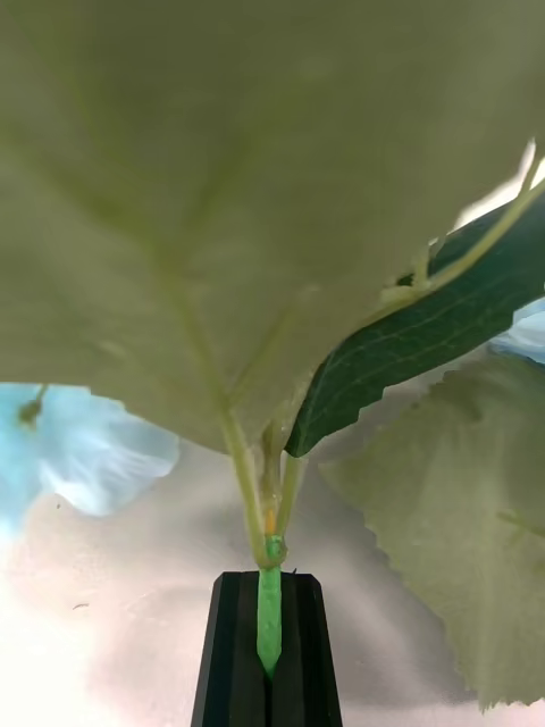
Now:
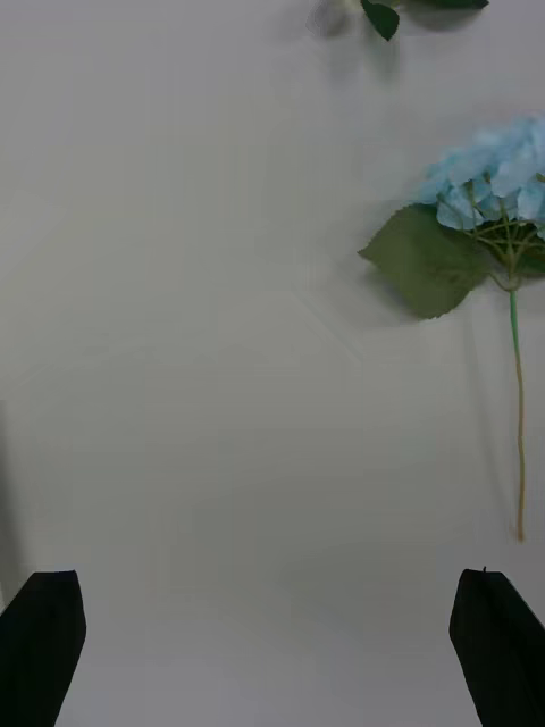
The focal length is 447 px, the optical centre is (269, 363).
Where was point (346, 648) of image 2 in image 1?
out of view
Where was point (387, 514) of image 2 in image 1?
out of view
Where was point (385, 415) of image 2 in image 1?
out of view
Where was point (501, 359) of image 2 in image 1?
out of view
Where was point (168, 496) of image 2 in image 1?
out of view
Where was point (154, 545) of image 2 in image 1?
out of view
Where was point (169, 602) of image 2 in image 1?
out of view
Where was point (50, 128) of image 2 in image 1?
out of view
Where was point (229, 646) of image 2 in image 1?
out of view
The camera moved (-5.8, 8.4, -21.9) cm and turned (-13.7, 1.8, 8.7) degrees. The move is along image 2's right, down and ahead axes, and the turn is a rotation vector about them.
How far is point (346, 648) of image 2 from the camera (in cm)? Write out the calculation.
Same point in image 1: out of view, so can't triangulate
Depth by eye ~ 33.8 cm
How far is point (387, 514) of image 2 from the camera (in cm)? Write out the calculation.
Same point in image 1: out of view, so can't triangulate
Depth by eye ~ 34.4 cm
